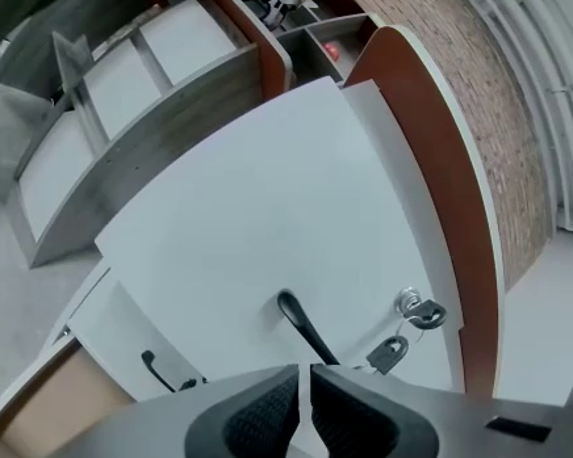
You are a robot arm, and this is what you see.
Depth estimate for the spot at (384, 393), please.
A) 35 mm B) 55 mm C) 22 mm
B
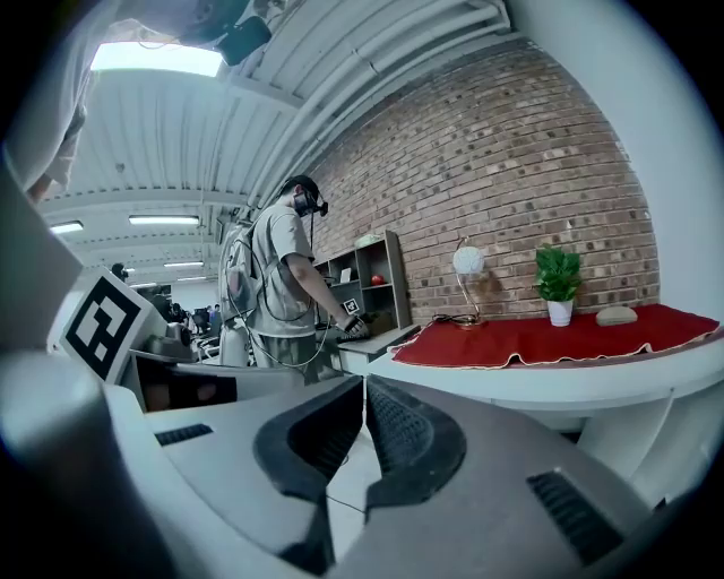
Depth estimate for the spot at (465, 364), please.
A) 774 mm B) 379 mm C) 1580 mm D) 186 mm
B
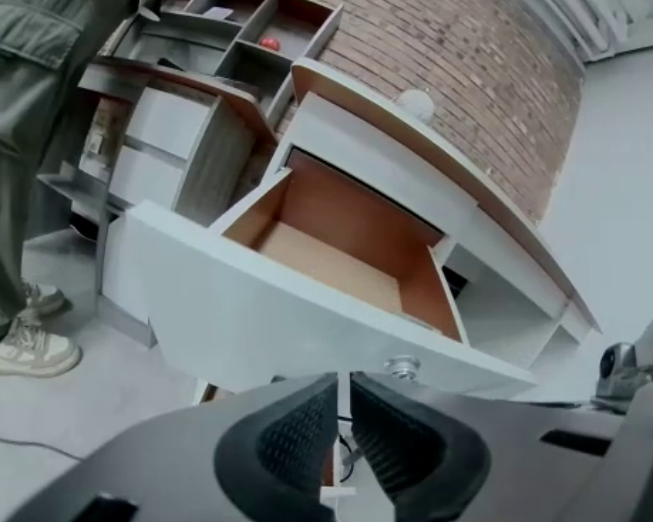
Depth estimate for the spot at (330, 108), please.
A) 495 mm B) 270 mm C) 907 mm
B
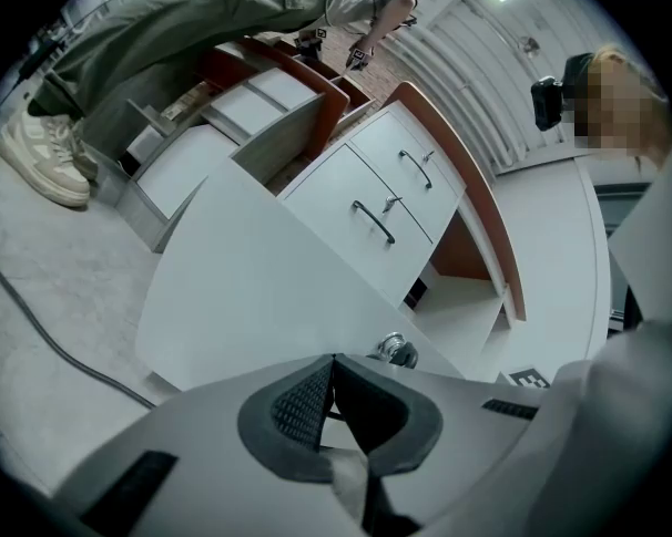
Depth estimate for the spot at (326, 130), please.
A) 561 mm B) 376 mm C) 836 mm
A
